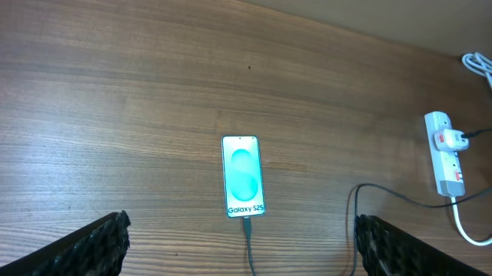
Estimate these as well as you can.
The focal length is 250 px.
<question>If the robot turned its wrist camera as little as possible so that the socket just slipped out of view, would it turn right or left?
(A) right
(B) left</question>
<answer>B</answer>
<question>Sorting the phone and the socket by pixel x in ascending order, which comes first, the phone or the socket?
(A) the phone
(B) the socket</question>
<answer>A</answer>
